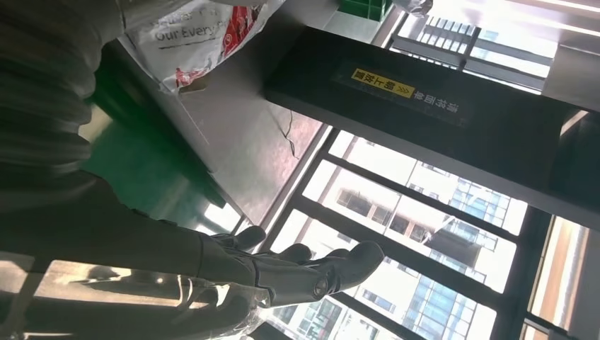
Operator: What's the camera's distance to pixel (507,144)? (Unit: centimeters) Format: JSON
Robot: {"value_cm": 32.9}
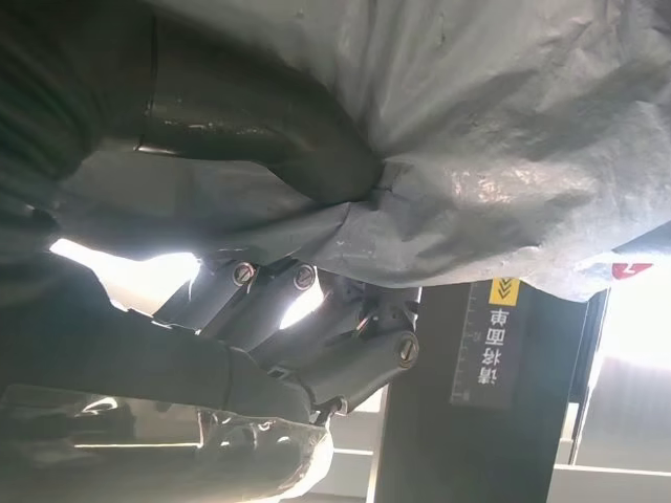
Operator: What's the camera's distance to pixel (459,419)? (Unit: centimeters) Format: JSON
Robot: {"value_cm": 29.8}
